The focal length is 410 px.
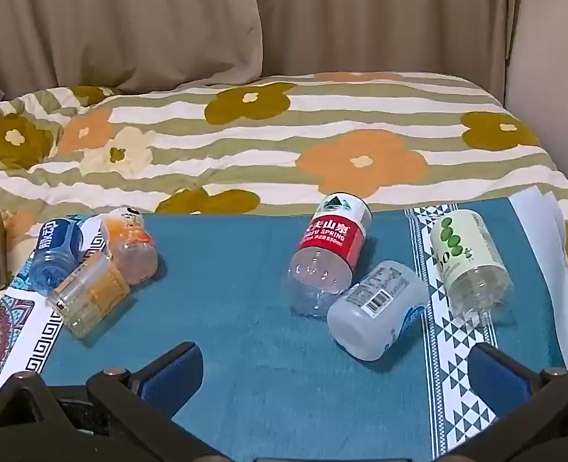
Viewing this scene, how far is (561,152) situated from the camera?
3.291ft

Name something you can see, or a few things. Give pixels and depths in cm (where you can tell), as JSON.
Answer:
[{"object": "teal towel", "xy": [260, 351], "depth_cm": 37.4}, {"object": "orange-label cup", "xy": [132, 243], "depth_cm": 43.2}, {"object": "red-label cup", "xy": [329, 251], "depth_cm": 37.7}, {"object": "clear white-label cup", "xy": [376, 307]}, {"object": "yellow-orange cup", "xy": [91, 293], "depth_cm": 39.2}, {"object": "flowered striped quilt", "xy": [271, 140], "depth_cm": 103.8}]

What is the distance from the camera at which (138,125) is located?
122.7 centimetres

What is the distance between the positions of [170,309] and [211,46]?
1.227 m

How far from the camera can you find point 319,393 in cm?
33.4

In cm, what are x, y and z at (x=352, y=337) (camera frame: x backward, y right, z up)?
(-33.5, 5.6, -8.9)

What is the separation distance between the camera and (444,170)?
0.859 meters

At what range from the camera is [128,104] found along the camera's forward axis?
131.8 centimetres

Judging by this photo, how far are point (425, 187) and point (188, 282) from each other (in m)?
0.564

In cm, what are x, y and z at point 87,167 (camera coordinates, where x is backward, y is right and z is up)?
(-108.6, -56.5, 18.4)

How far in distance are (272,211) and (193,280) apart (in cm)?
40.0

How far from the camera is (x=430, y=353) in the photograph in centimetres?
34.5

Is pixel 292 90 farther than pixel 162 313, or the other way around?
pixel 292 90

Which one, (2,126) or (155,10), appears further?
(155,10)

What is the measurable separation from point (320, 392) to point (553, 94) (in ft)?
3.809

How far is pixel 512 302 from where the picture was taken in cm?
37.0

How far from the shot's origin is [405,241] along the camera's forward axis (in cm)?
46.0

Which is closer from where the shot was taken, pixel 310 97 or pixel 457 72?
pixel 310 97
